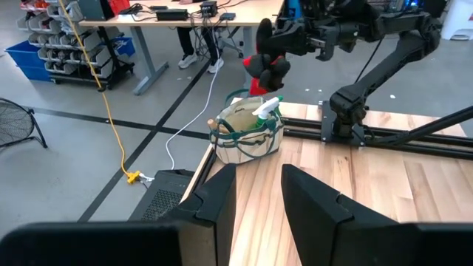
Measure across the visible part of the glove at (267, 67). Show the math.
Actual size ≈ 12.4 cm
Edges: (258, 25), (272, 91)
Size in pixels = √((272 - 258)² + (91 - 25)²) = 67 px
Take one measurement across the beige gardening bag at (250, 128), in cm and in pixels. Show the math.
Actual size ≈ 19.1 cm
Edges: (214, 145), (279, 116)
Size in pixels = √((279 - 214)² + (145 - 116)²) = 71 px
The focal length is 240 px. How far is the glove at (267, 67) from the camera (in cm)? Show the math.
Distance from the camera = focal length · actual size / size in pixels = 240 · 12.4 / 67 = 44.4 cm
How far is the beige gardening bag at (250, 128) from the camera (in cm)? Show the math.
Distance from the camera = focal length · actual size / size in pixels = 240 · 19.1 / 71 = 64.6 cm
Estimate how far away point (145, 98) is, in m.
2.606
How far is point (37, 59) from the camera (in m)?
2.831
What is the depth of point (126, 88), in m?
2.796
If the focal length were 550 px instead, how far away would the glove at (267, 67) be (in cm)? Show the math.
Distance from the camera = focal length · actual size / size in pixels = 550 · 12.4 / 67 = 101.8 cm
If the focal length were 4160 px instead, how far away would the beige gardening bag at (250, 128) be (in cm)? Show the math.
Distance from the camera = focal length · actual size / size in pixels = 4160 · 19.1 / 71 = 1119.1 cm
